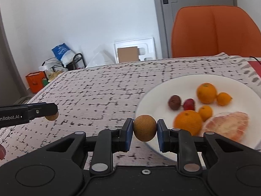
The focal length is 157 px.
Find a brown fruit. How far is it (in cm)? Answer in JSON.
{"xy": [145, 128], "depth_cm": 12.1}
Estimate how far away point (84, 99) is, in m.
0.362
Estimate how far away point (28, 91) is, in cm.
221.6
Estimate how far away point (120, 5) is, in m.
1.539
